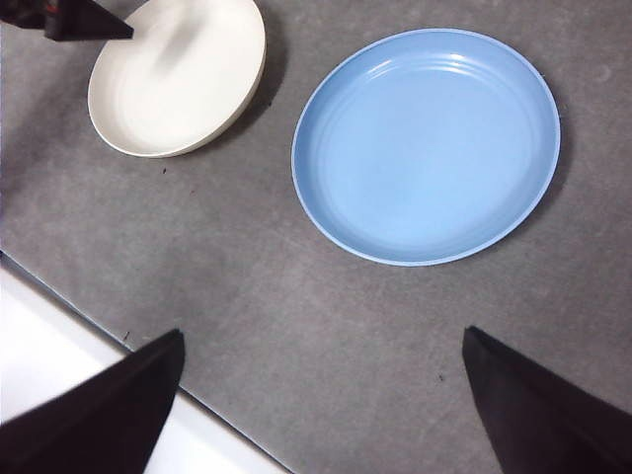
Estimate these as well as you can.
<question>If an object at the centre and the white plate at (x=178, y=75) were listed from left to right, would the white plate at (x=178, y=75) be listed after or before the centre object?</question>
<answer>before</answer>
<question>From the middle of the image, which direction, right or left, should a sideways sweep go so that it meets the white strip on its way to the border?</question>
<answer>left</answer>
<question>Scanning the image from left to right, would you reach the white strip before or after the gripper?</question>
<answer>before</answer>
<question>If someone looks at a mirrored copy of this photo, which side, left or right, should they search for the blue plate at (x=427, y=143)?</question>
<answer>left</answer>
<question>Which way must the camera pan, left or right, for the white plate at (x=178, y=75) to arrive at the middle of the frame?</question>
<answer>left</answer>
